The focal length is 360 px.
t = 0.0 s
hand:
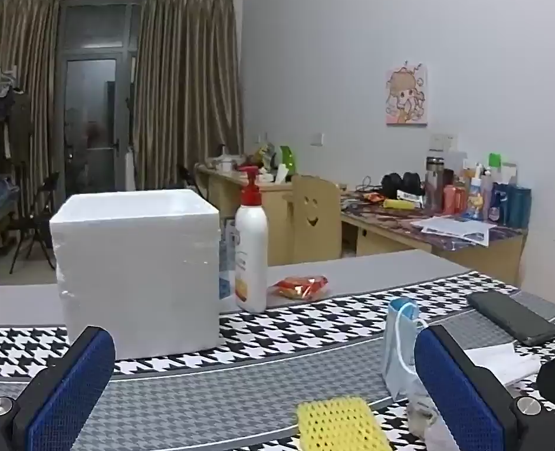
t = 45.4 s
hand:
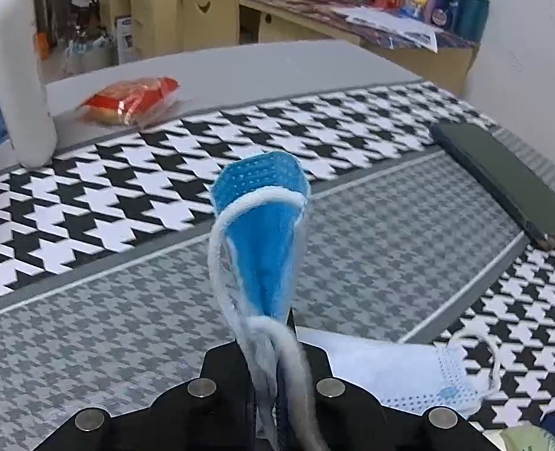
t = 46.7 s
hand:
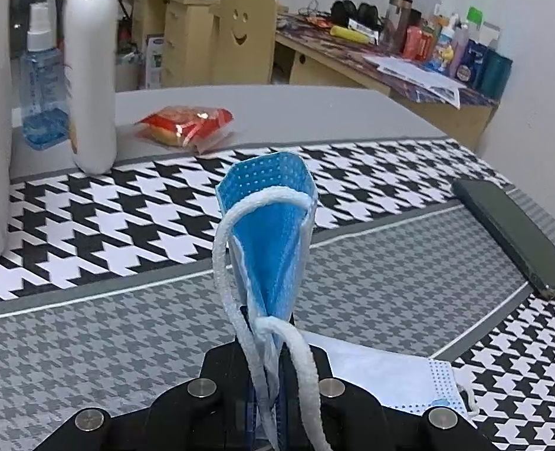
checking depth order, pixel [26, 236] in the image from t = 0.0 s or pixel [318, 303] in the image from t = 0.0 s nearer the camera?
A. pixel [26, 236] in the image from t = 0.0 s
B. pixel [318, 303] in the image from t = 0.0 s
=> B
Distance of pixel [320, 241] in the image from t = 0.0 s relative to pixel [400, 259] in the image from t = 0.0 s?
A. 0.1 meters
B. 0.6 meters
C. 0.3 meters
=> B
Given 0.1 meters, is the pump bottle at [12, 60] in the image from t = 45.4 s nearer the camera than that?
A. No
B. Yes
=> A
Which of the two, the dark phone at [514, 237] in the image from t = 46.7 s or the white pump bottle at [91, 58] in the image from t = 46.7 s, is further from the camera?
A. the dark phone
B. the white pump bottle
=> A
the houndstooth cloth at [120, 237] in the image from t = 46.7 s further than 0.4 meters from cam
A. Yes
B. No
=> B
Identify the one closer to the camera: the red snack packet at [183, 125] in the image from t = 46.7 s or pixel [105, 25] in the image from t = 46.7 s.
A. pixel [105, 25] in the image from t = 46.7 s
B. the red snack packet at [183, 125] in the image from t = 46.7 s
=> A
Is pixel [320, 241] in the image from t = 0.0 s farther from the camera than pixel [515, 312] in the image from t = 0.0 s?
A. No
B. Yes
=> B
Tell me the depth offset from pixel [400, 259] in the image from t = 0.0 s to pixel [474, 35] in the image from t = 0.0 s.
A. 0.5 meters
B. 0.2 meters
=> A
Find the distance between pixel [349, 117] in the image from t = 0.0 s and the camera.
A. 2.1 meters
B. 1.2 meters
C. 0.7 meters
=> A
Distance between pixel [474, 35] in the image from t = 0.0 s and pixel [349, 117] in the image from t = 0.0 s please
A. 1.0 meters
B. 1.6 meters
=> A
